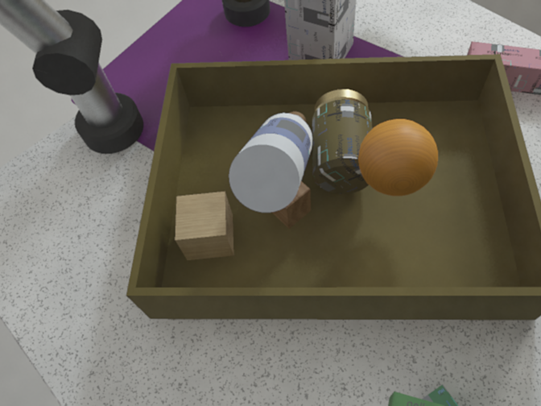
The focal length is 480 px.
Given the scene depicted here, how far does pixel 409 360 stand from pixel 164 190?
31.7cm

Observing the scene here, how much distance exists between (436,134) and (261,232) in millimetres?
257

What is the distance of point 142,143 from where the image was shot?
2.112 feet

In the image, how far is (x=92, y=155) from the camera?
2.106 ft

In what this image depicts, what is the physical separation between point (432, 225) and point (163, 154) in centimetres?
31.4

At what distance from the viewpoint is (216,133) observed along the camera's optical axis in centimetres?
63.8

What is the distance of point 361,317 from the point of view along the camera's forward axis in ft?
1.625

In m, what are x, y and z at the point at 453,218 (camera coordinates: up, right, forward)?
(-0.018, 0.209, 0.546)

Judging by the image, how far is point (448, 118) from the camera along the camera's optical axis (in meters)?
0.617

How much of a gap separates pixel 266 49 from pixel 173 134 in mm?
220

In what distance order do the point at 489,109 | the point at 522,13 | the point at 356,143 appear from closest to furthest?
the point at 356,143
the point at 489,109
the point at 522,13

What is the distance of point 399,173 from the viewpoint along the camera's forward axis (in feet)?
1.502

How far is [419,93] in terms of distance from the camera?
2.042ft

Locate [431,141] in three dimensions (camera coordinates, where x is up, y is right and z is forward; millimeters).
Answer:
(60, 156, 464)

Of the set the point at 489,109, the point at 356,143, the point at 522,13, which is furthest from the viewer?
the point at 522,13

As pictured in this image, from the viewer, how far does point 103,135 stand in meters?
0.611

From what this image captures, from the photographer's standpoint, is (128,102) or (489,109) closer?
(489,109)

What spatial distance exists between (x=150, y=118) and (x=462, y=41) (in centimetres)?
45.6

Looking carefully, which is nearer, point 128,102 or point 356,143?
point 356,143

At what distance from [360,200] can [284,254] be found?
11.2cm

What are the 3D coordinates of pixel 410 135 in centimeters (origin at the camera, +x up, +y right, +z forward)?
(6.4, 13.3, 45.5)

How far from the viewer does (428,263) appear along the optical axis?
0.522 metres

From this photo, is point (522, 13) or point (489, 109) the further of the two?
point (522, 13)
